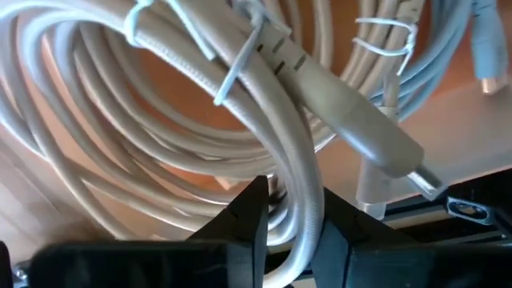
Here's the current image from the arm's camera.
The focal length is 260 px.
Operator: What's the left-right and up-down distance between where the gripper is pointing and the coils @ (161,136)?
Robot: 60mm to the left and 15mm up, roughly.
Operator: Tell the distance of the fingers tips to the coil @ (303,228).
Robot: 31mm in a straight line.
Operator: How far must the jaws travel forward to reach the level of the coils @ (161,136)?
Robot: 31mm more.
